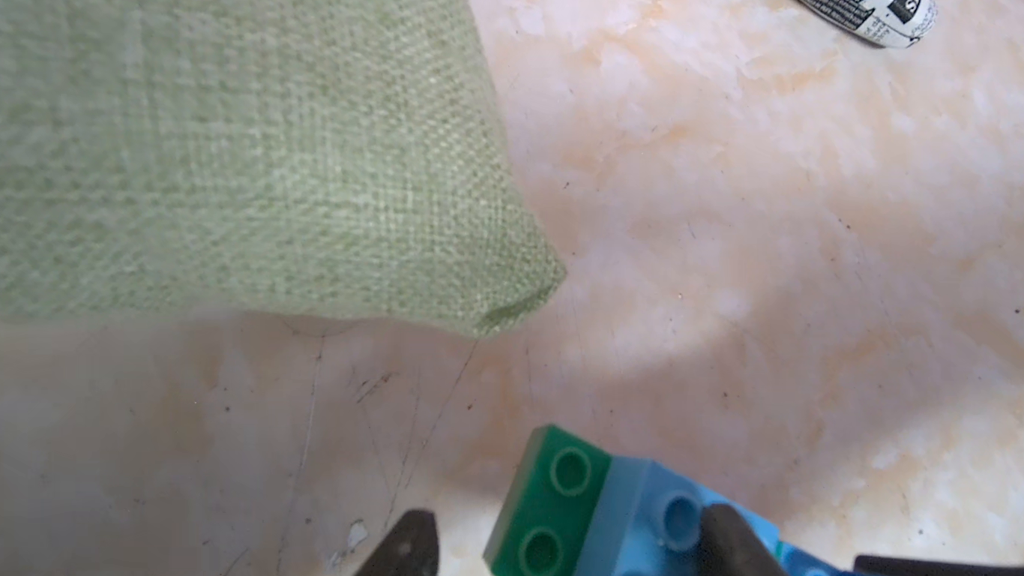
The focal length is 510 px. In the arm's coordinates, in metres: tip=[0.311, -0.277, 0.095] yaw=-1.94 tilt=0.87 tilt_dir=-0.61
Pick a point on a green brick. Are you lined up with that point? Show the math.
Green brick: pixel (553, 528)
Spot straight below the gripper: (548, 525)
Offset right in the image ≈ 0.001 m
Offset up in the image ≈ -0.001 m
Image right, in the arm's axes = (cos(yaw), sin(yaw)) = (cos(-1.94), sin(-1.94)) = (-0.361, -0.933)
Image up, in the arm's axes = (-sin(yaw), cos(yaw)) = (0.933, -0.361)
Move = offset right · image right + offset up · image up = 0.001 · (-0.361, -0.933) + (-0.001) · (0.933, -0.361) = (-0.001, -0.001) m
Goal = tip + move = (0.311, -0.277) + (-0.001, -0.001) = (0.310, -0.278) m
Distance to move = √((-0.001)² + (-0.001)²) = 0.001 m
Lined up (within 0.02 m)? 0.001 < 0.02, so yes
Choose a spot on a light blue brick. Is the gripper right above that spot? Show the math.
Light blue brick: pixel (645, 574)
Spot straight below the gripper: (548, 525)
Offset right in the image ≈ 0.015 m
Offset up in the image ≈ -0.007 m
Image right, in the arm's axes = (cos(yaw), sin(yaw)) = (cos(-1.94), sin(-1.94)) = (-0.361, -0.933)
Image up, in the arm's axes = (-sin(yaw), cos(yaw)) = (0.933, -0.361)
Move = offset right · image right + offset up · image up = 0.015 · (-0.361, -0.933) + (-0.007) · (0.933, -0.361) = (-0.012, -0.011) m
Goal = tip + move = (0.311, -0.277) + (-0.012, -0.011) = (0.299, -0.288) m
Distance to move = √((-0.012)² + (-0.011)²) = 0.016 m
Lined up (within 0.02 m)? 0.016 < 0.02, so yes
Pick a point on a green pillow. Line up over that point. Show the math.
Green pillow: pixel (146, 75)
Spot straight below the gripper: (548, 525)
Offset right in the image ≈ -0.072 m
Offset up in the image ≈ 0.061 m
Image right, in the arm's axes = (cos(yaw), sin(yaw)) = (cos(-1.94), sin(-1.94)) = (-0.361, -0.933)
Image up, in the arm's axes = (-sin(yaw), cos(yaw)) = (0.933, -0.361)
Move = offset right · image right + offset up · image up = -0.072 · (-0.361, -0.933) + 0.061 · (0.933, -0.361) = (0.083, 0.045) m
Goal = tip + move = (0.311, -0.277) + (0.083, 0.045) = (0.394, -0.232) m
Distance to move = √(0.083² + 0.045²) = 0.094 m
Lined up before moving (within 0.02 m)? 0.094 ≥ 0.02, so no
